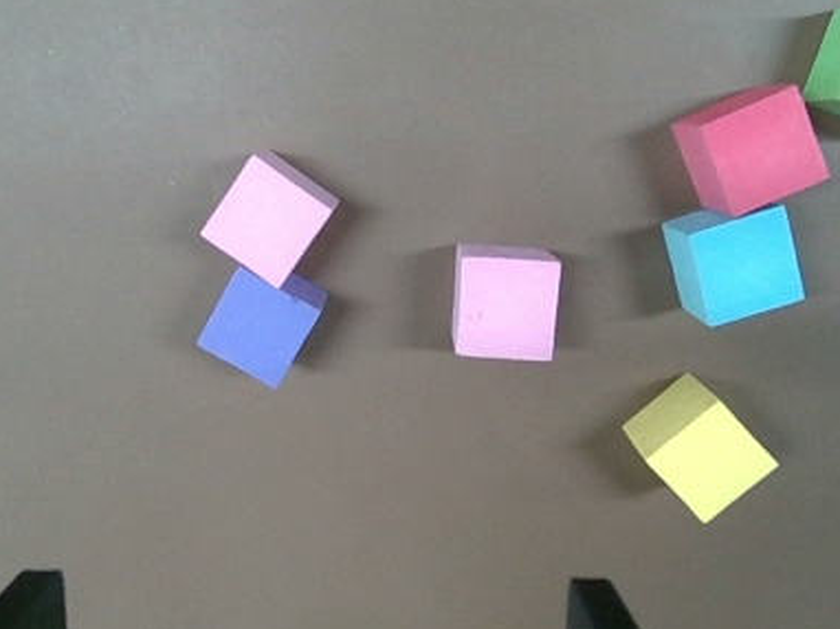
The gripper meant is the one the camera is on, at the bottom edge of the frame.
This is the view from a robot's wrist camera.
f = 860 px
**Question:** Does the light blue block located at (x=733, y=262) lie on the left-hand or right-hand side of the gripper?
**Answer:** right

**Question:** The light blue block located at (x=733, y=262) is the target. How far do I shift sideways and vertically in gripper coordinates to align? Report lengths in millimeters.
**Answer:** right 228 mm, up 53 mm

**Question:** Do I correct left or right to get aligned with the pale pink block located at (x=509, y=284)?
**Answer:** right

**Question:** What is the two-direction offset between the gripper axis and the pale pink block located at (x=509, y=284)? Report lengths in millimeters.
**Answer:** right 93 mm, up 40 mm

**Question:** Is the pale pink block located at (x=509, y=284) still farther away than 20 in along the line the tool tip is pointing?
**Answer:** no

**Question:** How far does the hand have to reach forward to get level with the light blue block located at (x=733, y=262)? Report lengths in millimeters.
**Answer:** 357 mm

